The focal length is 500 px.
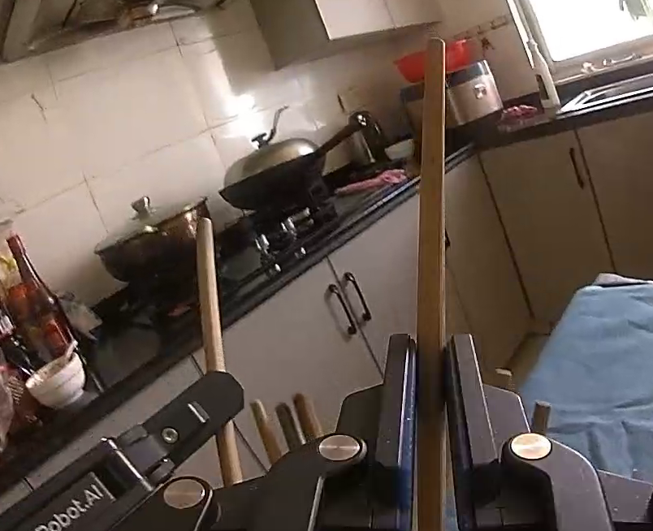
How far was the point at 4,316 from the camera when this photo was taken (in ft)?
2.606

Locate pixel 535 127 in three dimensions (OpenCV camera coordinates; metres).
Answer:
(0.628, -0.417, 1.378)

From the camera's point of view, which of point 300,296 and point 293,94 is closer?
point 300,296

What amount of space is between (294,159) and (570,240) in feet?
3.024

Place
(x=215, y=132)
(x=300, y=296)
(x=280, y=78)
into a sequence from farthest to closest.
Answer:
1. (x=280, y=78)
2. (x=215, y=132)
3. (x=300, y=296)

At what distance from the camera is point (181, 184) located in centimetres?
146.7

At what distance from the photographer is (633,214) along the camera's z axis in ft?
4.214

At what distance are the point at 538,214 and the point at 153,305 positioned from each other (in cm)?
119.3

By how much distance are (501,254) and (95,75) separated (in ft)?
4.644

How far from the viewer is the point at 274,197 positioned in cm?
131.1

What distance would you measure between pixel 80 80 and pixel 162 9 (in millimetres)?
353

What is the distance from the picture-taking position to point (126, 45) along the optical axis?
133.4cm

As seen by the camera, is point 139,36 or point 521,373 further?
point 521,373

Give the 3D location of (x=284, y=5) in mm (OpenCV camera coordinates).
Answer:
(-174, -879, 1547)

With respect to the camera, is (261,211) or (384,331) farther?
(261,211)

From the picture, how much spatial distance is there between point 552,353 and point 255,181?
950 mm

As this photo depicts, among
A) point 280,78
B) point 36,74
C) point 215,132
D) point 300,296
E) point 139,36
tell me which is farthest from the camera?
point 280,78

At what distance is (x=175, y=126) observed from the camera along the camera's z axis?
1458mm

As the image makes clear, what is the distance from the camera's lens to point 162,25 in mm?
1414

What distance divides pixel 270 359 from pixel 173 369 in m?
0.213

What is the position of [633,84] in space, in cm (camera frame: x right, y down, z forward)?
(98.3, -58.4, 132.2)

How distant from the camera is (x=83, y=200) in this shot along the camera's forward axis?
1.254m

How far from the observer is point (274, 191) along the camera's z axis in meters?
1.294
